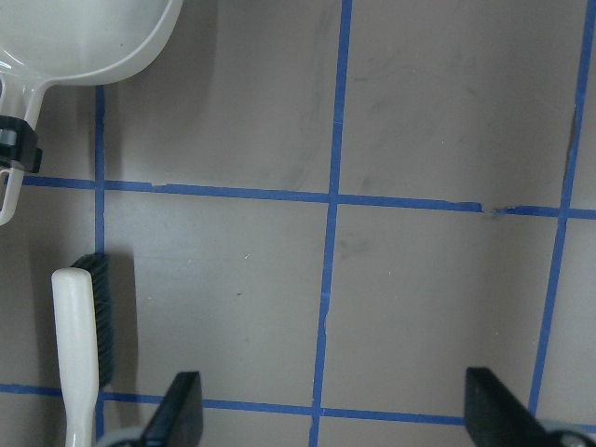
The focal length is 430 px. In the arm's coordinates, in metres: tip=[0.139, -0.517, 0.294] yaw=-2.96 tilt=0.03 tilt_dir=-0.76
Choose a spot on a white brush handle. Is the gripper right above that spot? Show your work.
White brush handle: at (71, 283)
Spot straight below the gripper: (319, 256)
Gap right in the image ≈ -0.238 m
Gap up in the image ≈ -0.014 m
Image right, in the arm's axes = (cos(yaw), sin(yaw)) = (cos(-2.96), sin(-2.96)) = (-0.984, -0.181)
Image up, in the arm's axes = (-sin(yaw), cos(yaw)) = (0.181, -0.984)
Move = gap right * image right + gap up * image up = -0.238 * (-0.984, -0.181) + (-0.014) * (0.181, -0.984) = (0.232, 0.057) m
Goal = tip + move = (0.139, -0.517) + (0.232, 0.057) = (0.371, -0.460) m
Length of the move = sqrt(0.232^2 + 0.057^2) = 0.239 m
Lined up (within 0.02 m)? 0.239 >= 0.02, so no
